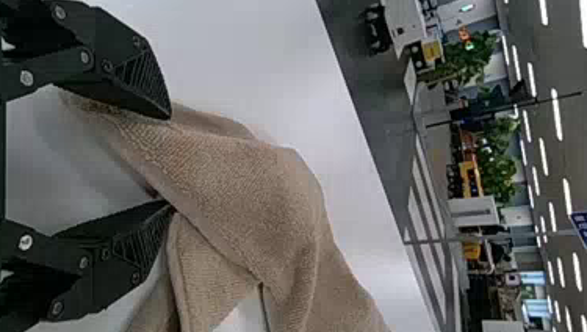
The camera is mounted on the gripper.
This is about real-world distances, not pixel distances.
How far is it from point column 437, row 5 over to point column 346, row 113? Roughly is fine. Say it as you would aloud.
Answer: One thousand three hundred sixteen centimetres.
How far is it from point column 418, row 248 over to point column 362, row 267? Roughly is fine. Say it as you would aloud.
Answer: Four hundred fifty-five centimetres.
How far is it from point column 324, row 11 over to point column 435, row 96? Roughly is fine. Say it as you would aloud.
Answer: Six hundred forty-six centimetres.
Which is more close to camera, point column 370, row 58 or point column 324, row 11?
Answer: Point column 324, row 11.
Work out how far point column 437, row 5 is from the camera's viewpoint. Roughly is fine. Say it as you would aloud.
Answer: One thousand one hundred fifty centimetres.
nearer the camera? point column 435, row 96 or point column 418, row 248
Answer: Point column 418, row 248.
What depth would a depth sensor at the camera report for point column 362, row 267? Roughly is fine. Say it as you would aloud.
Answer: Forty-nine centimetres.
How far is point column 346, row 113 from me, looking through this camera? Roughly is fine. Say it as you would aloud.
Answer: Fifty-three centimetres.
